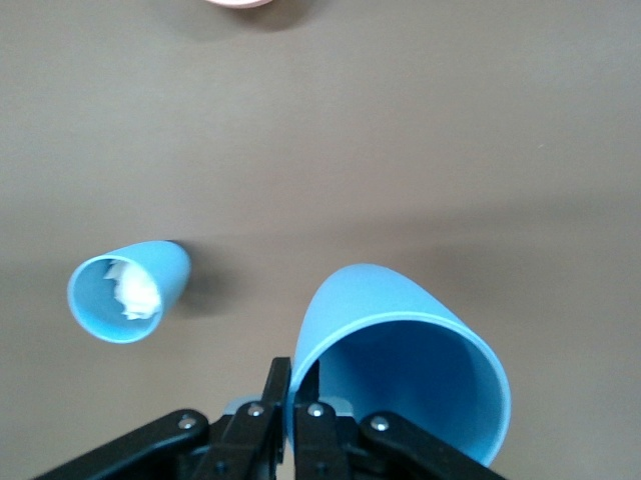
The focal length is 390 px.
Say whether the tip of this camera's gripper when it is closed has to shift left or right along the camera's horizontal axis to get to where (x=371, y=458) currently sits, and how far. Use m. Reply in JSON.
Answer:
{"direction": "right", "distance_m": 0.024}

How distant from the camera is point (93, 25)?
1.197 feet

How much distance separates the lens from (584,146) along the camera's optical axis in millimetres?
383

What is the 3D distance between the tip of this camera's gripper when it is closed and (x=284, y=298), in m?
0.266

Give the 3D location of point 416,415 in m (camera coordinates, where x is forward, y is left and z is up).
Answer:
(0.183, -0.044, -0.083)

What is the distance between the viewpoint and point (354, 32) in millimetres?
363

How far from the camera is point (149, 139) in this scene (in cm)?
38.9

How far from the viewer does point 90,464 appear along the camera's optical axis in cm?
9.3

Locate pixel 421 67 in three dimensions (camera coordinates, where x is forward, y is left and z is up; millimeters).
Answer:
(369, -94, 167)

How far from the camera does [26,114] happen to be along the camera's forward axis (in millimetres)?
385

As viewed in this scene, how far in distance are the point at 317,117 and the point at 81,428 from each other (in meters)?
0.468

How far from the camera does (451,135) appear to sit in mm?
383

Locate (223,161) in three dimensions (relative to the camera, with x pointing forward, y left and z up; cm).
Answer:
(39.3, 10.1, 8.2)

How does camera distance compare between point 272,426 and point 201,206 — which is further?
point 201,206

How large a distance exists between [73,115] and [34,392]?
0.333 metres

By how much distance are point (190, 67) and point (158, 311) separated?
233mm

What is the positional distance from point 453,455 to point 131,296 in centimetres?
35.3

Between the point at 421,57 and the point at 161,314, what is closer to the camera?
the point at 161,314

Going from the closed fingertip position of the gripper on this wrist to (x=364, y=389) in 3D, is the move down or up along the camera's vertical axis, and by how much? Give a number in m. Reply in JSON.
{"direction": "down", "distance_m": 0.022}

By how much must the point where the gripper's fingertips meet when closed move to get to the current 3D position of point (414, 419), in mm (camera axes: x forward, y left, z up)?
(18, -54, -24)

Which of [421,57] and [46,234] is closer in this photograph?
[421,57]

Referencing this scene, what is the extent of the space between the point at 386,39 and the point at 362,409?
32.6cm

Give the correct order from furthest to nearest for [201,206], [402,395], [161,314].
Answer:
[201,206]
[161,314]
[402,395]

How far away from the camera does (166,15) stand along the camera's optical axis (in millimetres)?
362

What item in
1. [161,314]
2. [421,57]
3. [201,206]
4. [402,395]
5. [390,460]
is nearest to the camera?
[390,460]

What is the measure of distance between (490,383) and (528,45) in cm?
35.0

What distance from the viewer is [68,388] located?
460 millimetres
